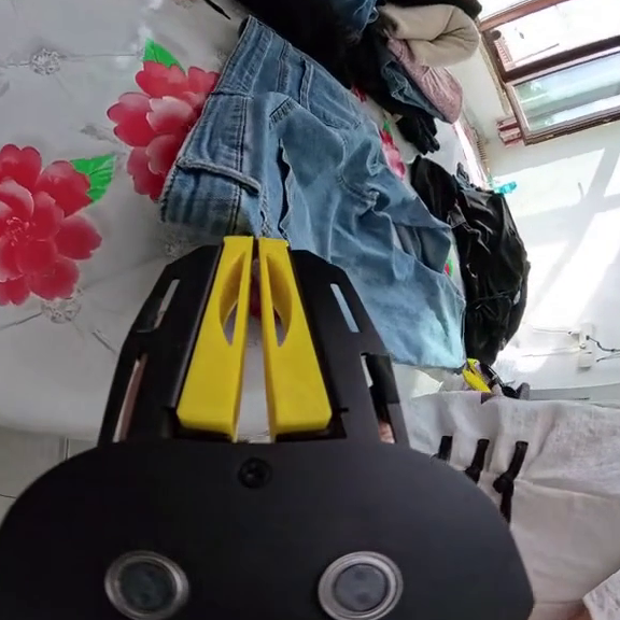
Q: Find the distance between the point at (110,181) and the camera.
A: 21.1 centimetres
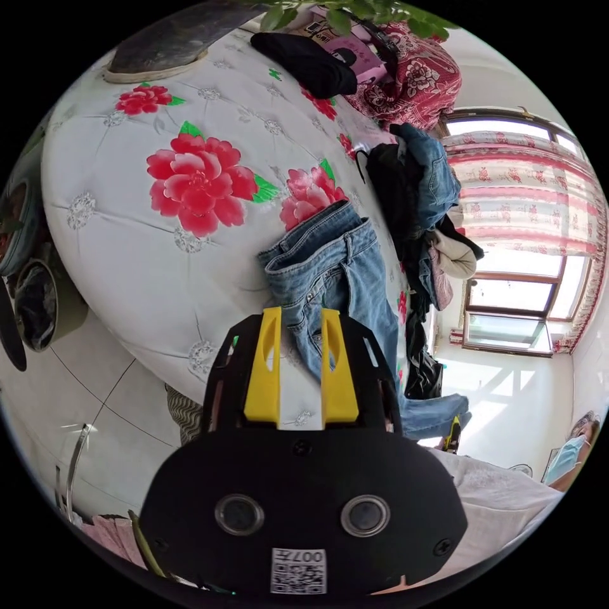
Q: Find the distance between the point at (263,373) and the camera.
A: 7.5 centimetres
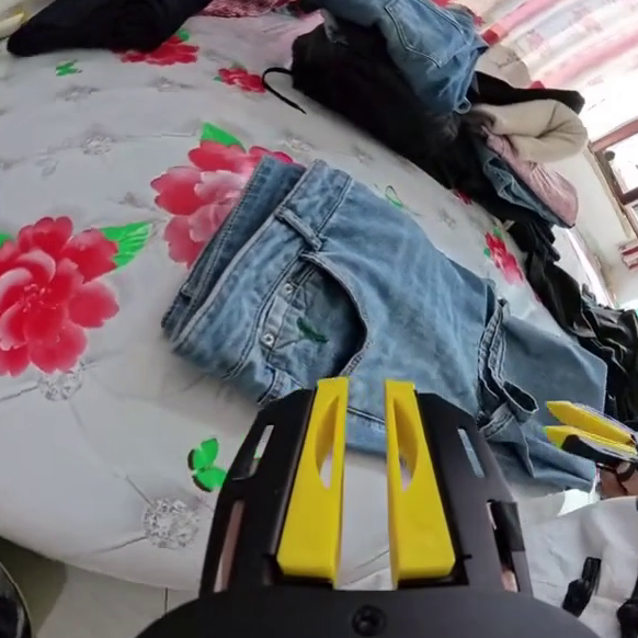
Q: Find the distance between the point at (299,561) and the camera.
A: 5.3 centimetres
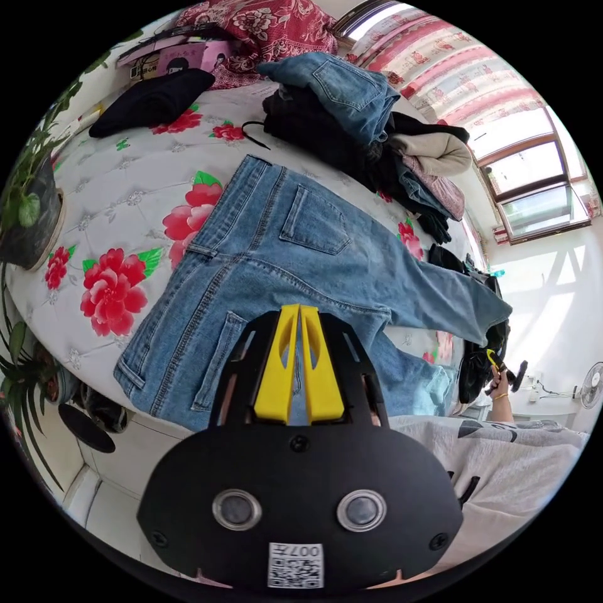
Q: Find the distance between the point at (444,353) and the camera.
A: 53.3 centimetres
